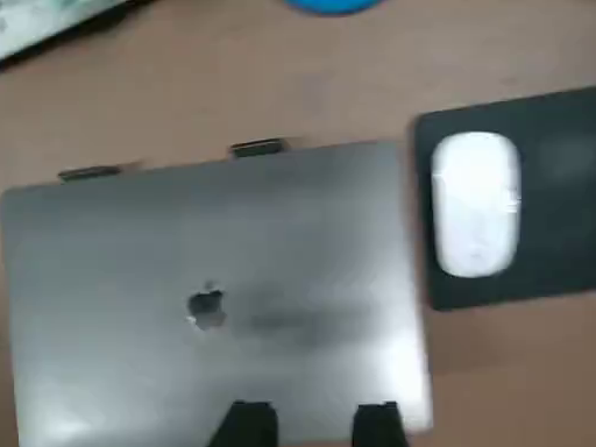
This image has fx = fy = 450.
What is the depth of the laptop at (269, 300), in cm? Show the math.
Actual span: about 30.6 cm
Endpoints: (11, 329), (415, 284)
Apparent span = sqrt((415 - 11)^2 + (329 - 284)^2) = 406 px
Depth = focal length * actual span / apparent span = 450 * 30.6 / 406 = 33.9 cm
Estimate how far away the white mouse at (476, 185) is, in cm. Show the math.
Actual span: about 11.4 cm
Endpoints: (476, 132), (476, 277)
Apparent span = 277 - 132 = 145 px
Depth = focal length * actual span / apparent span = 450 * 11.4 / 145 = 35.4 cm
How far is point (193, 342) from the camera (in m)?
0.333
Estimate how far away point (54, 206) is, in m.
0.341
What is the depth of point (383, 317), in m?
0.327
